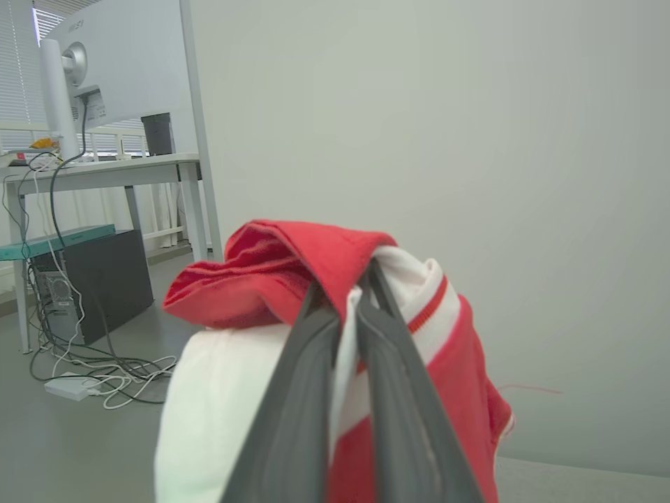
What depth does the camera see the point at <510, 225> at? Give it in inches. 22.0
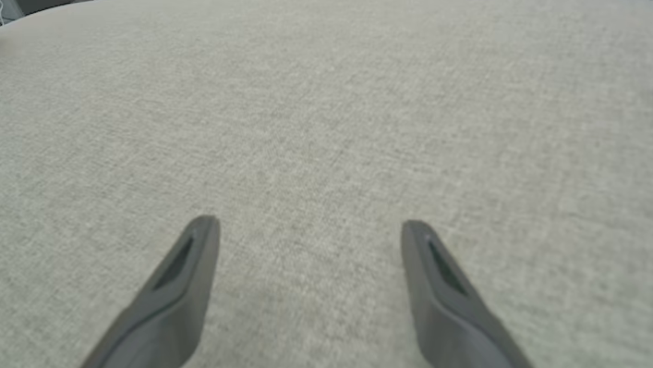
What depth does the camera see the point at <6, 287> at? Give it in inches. 5.1
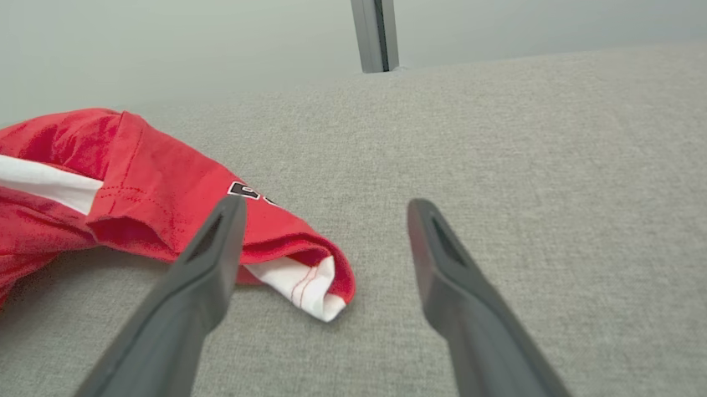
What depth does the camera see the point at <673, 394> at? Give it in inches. 5.5
